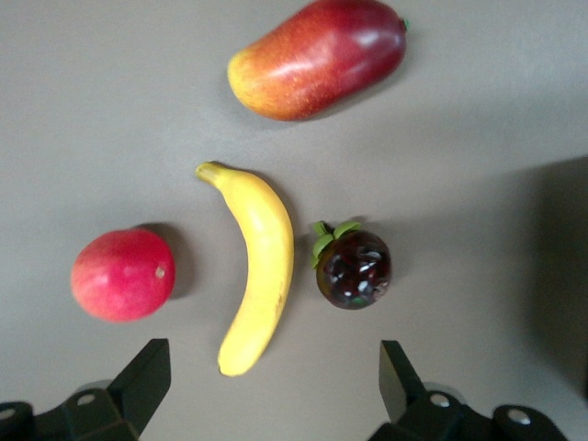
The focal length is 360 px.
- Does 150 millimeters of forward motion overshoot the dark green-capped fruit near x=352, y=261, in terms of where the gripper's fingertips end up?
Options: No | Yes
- Yes
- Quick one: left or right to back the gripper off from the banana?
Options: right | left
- right
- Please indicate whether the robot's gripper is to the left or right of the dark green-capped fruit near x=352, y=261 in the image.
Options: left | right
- left
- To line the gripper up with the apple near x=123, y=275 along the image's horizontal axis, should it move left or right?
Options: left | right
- left
